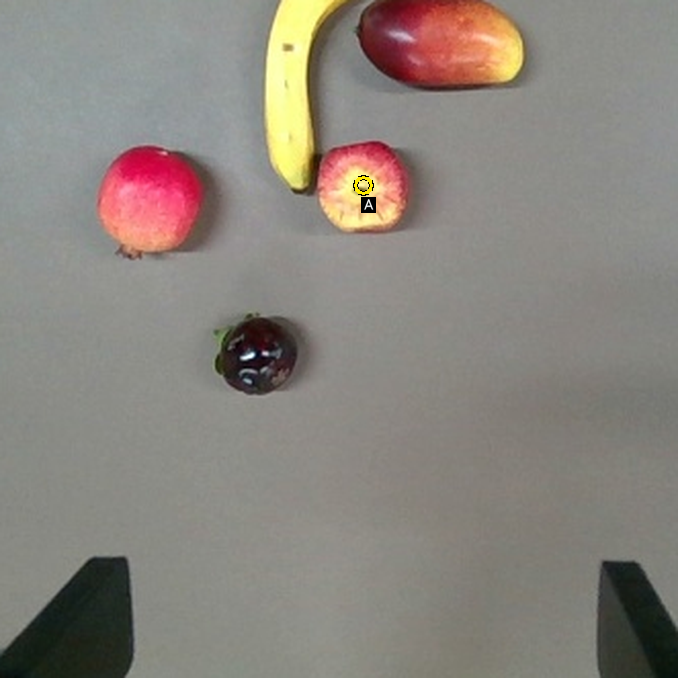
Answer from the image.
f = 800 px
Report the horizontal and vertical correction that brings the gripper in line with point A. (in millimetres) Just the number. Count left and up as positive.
27, 109
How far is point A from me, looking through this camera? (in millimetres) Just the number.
569
